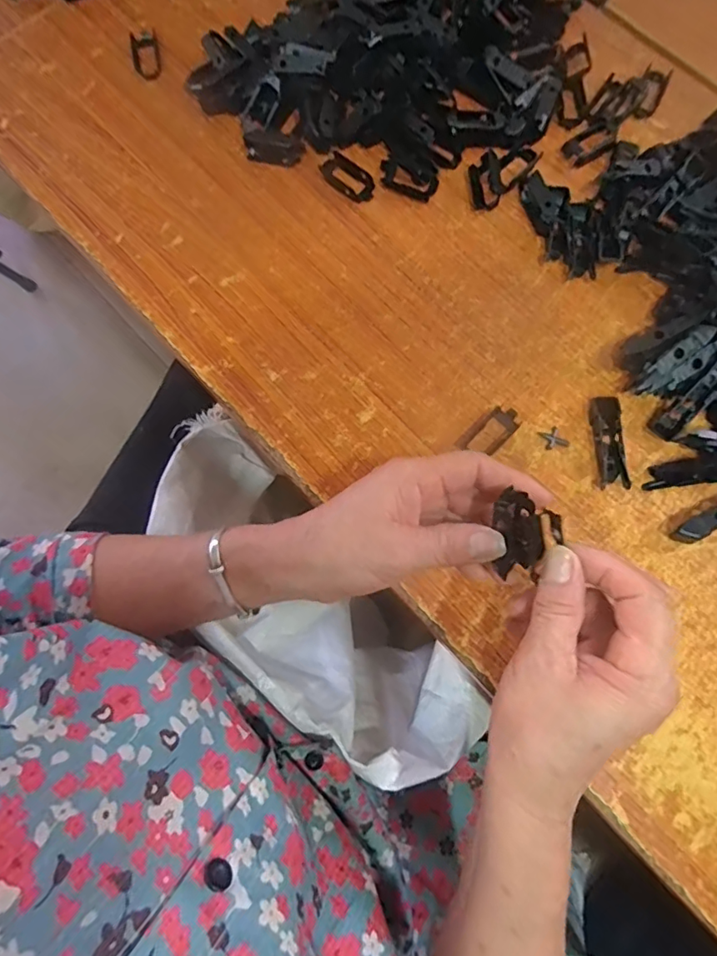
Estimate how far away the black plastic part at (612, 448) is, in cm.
37.6
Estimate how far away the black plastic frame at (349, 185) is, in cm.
43.5
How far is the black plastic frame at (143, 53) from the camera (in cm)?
47.4
